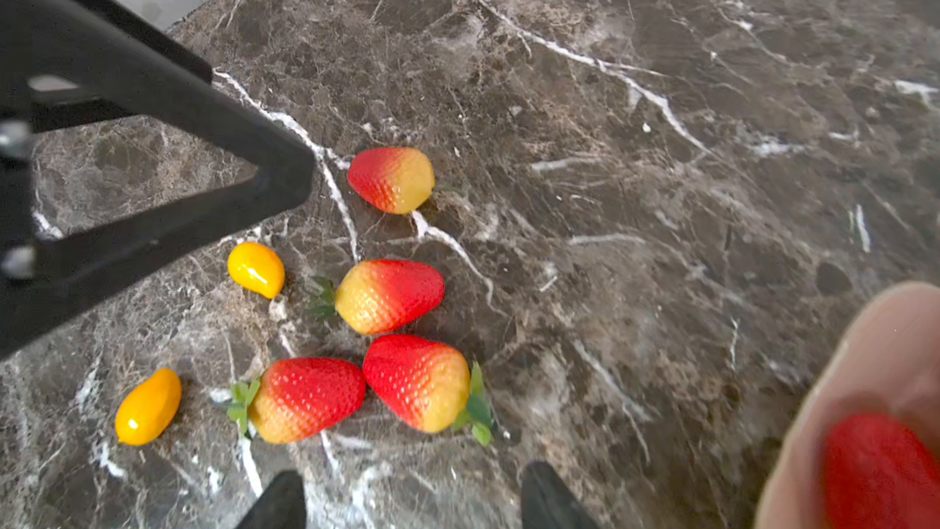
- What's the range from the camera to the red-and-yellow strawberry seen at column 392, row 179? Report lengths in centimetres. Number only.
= 25.3
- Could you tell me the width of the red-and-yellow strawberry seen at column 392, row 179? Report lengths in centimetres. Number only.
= 3.8
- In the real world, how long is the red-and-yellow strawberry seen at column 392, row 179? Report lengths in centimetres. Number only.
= 5.6
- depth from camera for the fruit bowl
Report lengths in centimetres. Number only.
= 16.1
